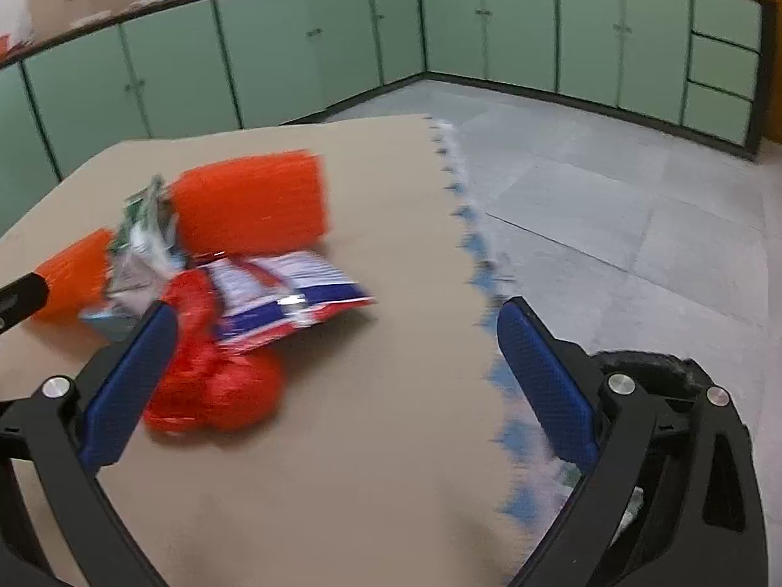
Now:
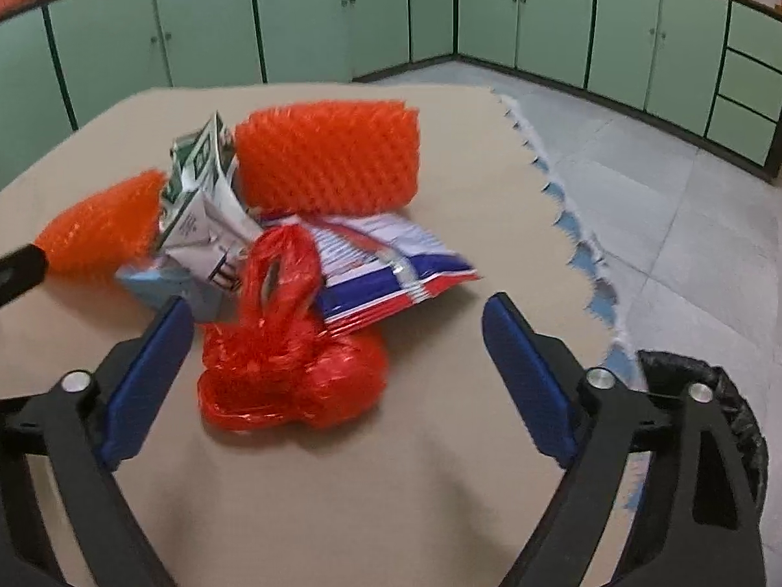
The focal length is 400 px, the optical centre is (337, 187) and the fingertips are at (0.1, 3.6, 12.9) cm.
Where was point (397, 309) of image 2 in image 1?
[286, 333]
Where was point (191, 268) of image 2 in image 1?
[133, 307]
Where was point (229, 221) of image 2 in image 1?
[157, 268]
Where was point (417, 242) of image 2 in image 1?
[318, 274]
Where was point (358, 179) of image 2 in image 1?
[271, 223]
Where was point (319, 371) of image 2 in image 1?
[217, 384]
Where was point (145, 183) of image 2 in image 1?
[96, 241]
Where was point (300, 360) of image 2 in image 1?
[202, 375]
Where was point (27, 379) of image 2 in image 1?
[8, 390]
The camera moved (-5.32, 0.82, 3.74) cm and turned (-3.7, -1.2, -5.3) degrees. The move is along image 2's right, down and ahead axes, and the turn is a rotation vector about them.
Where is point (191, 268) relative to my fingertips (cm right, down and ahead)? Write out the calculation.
In image 1: (133, 307)
Lens distortion: too large to triangulate
Depth ≈ 16.9 cm
Right of the camera ≈ -6.6 cm
Down from the camera ≈ 3.6 cm
Offset = (right, down, depth) − fingertips = (-6.6, 3.6, 16.9) − (0.1, 3.6, 12.9) = (-6.7, 0.0, 4.0) cm
Between the fingers? no
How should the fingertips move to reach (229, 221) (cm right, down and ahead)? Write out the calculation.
In image 1: (157, 268)
Lens distortion: too large to triangulate
Depth ≈ 17.7 cm
Right of the camera = (x − centre x) × depth / focal length = (229 − 337) × 17.7 / 400 = -4.8 cm
Down from the camera = (y − centre y) × depth / focal length = (221 − 187) × 17.7 / 400 = 1.5 cm
Offset = (right, down, depth) − fingertips = (-4.8, 1.5, 17.7) − (0.1, 3.6, 12.9) = (-4.9, -2.1, 4.8) cm
Between the fingers? no
